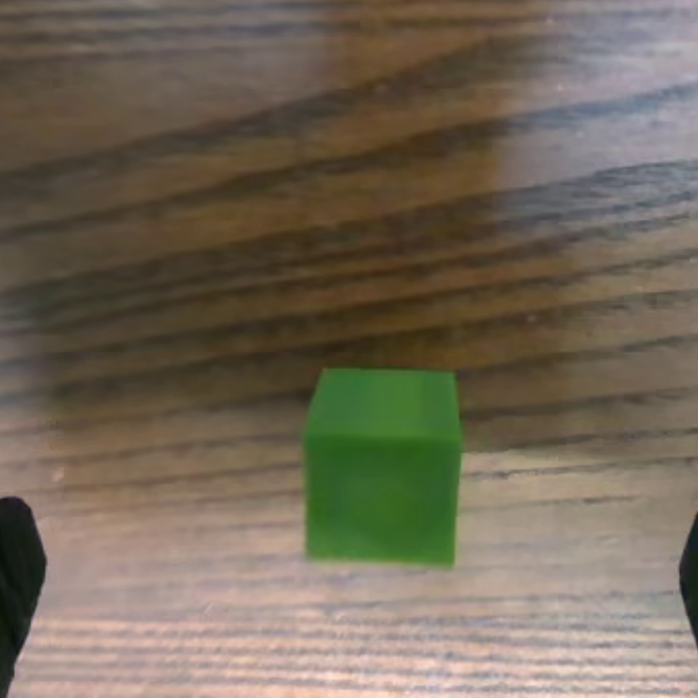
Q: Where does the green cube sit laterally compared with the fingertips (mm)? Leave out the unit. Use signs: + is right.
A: 3
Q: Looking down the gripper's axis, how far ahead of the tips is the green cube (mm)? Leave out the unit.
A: 12
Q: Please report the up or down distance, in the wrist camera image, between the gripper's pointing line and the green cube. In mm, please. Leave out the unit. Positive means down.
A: -5
